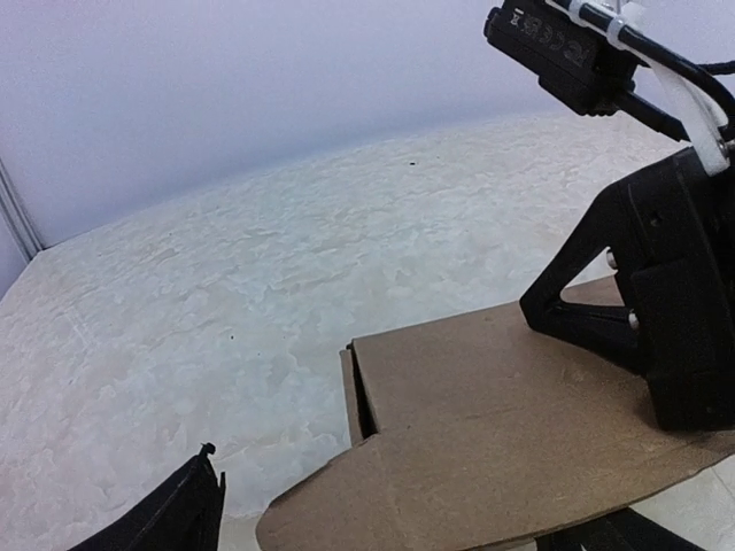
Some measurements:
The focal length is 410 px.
| point (691, 80) compared to point (314, 118), nearer | point (691, 80) |
| nearest to cam (point (224, 533)|point (315, 459)) | point (224, 533) |
| line length point (691, 80) to point (448, 162) | 441 millimetres |
| camera range to point (448, 162) | 494 millimetres |
| point (530, 387) camera range | 124 millimetres |
| estimated depth of point (569, 378) | 122 millimetres |
